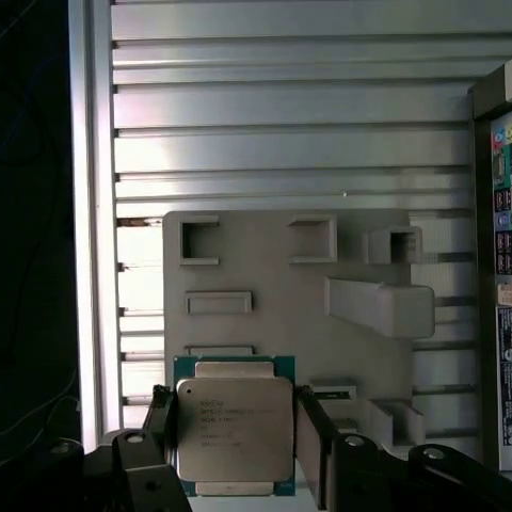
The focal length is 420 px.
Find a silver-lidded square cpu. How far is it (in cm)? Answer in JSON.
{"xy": [235, 432], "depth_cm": 15.0}
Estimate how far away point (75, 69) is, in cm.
37.4
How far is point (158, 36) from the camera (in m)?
0.375
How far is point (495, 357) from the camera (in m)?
0.359
